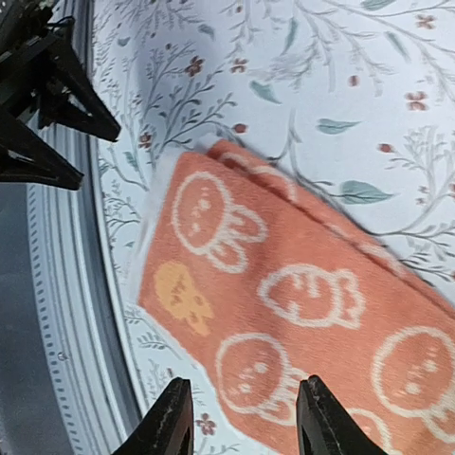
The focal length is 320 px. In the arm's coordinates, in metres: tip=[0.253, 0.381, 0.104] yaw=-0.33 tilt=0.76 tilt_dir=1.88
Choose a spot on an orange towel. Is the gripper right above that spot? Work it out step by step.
Orange towel: pixel (269, 286)
Spot straight below the gripper: (319, 338)
Gap right in the picture ≈ -0.028 m
Gap up in the picture ≈ 0.029 m
Picture right, in the arm's axes = (cos(yaw), sin(yaw)) = (cos(-0.33), sin(-0.33)) = (0.946, -0.324)
Picture up, in the arm's axes = (-sin(yaw), cos(yaw)) = (0.324, 0.946)
Move = gap right × picture right + gap up × picture up = -0.028 × (0.946, -0.324) + 0.029 × (0.324, 0.946) = (-0.017, 0.037) m
Goal = tip + move = (0.253, 0.381) + (-0.017, 0.037) = (0.236, 0.418) m
Length of the move = √((-0.017)² + 0.037²) = 0.041 m
Lined up (within 0.02 m)? 0.041 ≥ 0.02, so no
